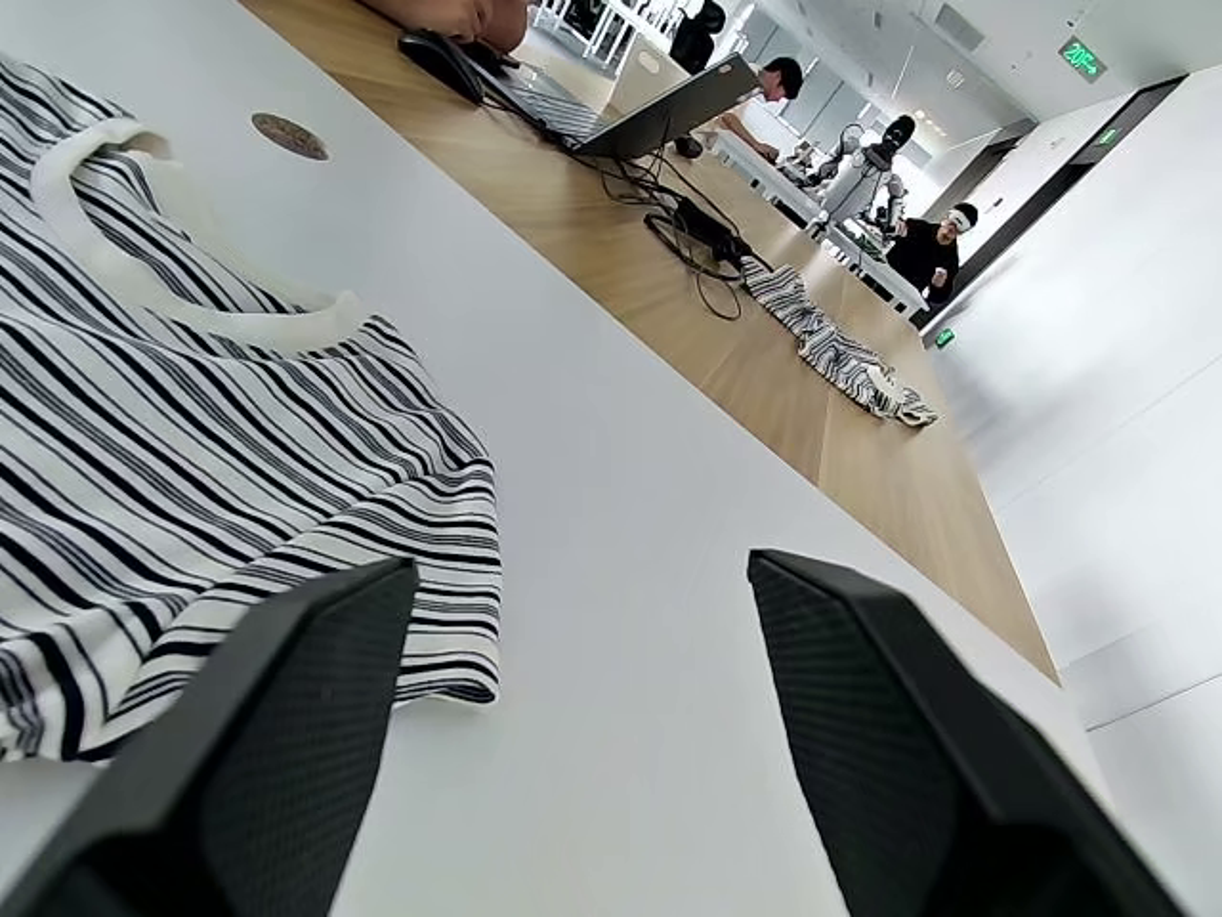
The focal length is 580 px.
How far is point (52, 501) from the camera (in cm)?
15.2
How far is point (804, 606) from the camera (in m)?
0.082
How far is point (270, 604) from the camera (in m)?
0.071
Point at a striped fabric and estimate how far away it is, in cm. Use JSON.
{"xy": [833, 354], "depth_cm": 78.5}
